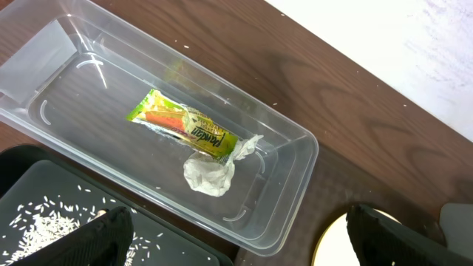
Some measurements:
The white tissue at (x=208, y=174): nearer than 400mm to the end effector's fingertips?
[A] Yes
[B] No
A
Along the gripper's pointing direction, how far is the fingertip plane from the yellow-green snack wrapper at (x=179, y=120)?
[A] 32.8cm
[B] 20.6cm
B
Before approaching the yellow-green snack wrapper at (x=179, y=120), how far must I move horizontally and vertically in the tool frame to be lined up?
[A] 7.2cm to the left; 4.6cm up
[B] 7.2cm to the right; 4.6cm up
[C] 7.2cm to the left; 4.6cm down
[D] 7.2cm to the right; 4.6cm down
C
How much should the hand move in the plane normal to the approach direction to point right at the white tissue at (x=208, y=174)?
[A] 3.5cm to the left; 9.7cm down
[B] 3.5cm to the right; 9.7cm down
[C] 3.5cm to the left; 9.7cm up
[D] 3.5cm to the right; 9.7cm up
A
